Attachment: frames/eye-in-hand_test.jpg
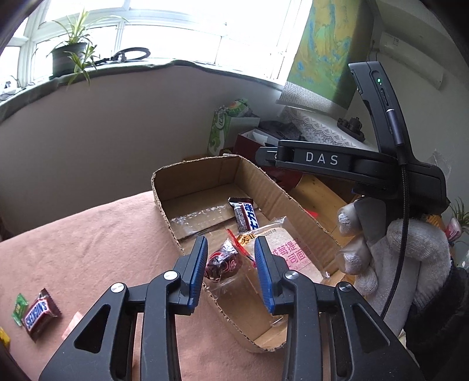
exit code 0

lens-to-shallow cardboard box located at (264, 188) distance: 29.7 centimetres
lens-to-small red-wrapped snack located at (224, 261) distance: 17.3 centimetres
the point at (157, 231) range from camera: 24.0 centimetres
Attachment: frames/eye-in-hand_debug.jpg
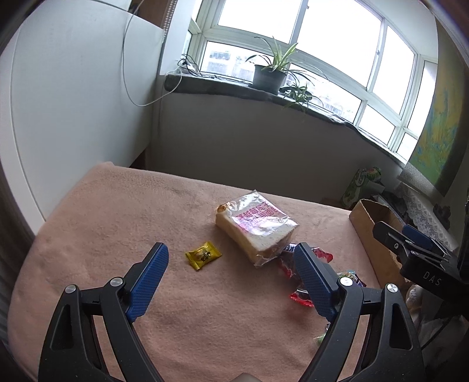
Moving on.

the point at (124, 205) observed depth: 27.8 centimetres
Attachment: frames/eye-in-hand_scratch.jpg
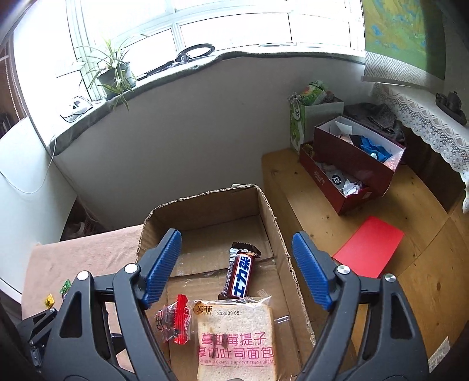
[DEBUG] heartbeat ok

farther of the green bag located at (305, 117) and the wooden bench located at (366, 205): the green bag
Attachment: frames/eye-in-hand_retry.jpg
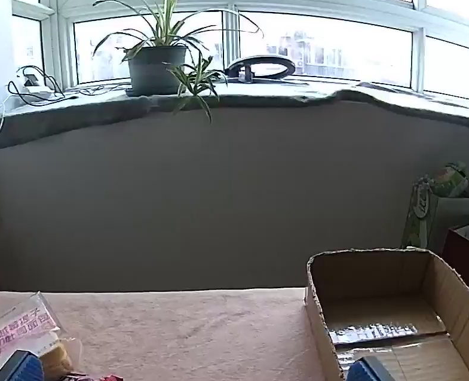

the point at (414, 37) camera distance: 151.7 centimetres
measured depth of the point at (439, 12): 147.3 centimetres
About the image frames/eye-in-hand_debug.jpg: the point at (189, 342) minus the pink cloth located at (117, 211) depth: -11.8 centimetres
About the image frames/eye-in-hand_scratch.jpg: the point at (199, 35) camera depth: 94.7 centimetres
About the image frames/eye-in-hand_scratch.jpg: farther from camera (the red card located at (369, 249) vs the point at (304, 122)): the point at (304, 122)
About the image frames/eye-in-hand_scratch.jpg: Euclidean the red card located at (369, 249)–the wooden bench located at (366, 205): 18.3 centimetres
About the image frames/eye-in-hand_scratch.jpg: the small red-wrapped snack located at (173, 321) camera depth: 13.6 centimetres
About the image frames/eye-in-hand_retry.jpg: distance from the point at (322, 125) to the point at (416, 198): 32.7 centimetres
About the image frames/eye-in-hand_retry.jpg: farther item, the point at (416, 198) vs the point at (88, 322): the point at (416, 198)
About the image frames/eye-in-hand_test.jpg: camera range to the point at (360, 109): 153.3 centimetres
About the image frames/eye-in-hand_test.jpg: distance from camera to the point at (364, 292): 10.3 centimetres
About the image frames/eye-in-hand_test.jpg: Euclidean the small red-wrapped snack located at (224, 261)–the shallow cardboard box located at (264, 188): 15.9 centimetres
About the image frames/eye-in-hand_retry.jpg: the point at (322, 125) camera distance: 82.2 centimetres
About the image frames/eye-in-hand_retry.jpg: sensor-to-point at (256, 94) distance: 79.4 centimetres
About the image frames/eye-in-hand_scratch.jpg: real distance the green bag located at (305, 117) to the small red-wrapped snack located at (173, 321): 66.8 centimetres
